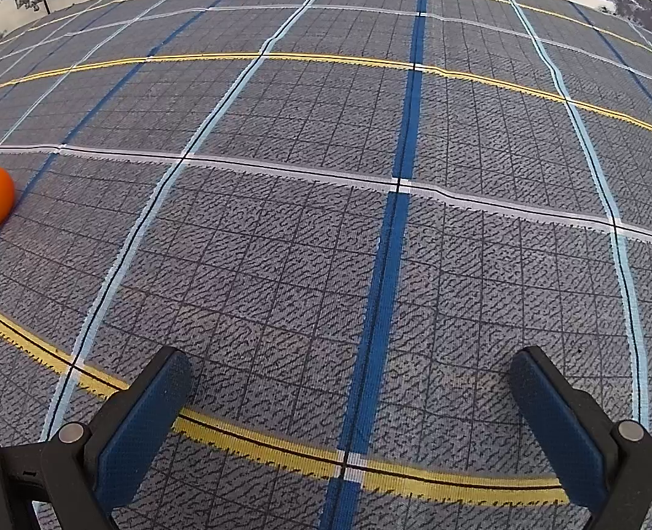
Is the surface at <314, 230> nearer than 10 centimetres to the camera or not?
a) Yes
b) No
b
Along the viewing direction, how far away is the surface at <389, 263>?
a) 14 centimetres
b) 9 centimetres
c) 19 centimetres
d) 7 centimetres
a
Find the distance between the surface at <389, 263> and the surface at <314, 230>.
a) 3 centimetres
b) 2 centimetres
a
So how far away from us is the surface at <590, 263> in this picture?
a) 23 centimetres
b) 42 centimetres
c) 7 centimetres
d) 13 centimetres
d
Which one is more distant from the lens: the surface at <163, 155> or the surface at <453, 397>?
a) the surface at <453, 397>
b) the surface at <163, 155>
b
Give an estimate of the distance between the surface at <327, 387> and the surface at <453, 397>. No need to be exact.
4 centimetres
